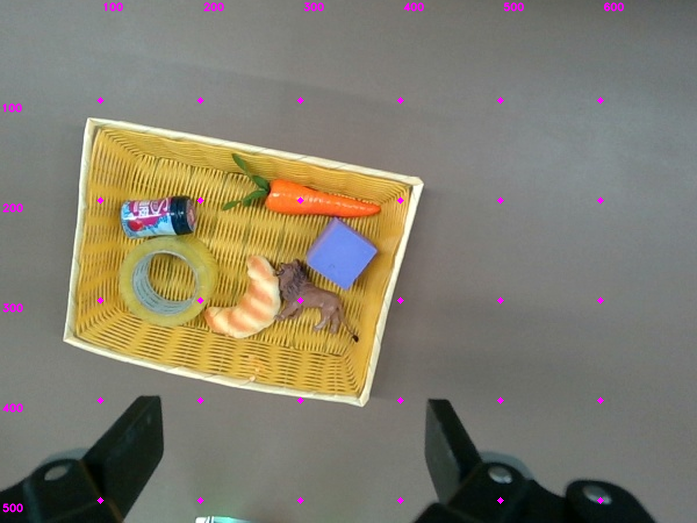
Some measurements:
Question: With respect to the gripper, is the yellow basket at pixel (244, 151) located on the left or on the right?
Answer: left

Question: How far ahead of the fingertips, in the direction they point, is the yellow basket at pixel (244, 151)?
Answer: roughly 36.8 cm

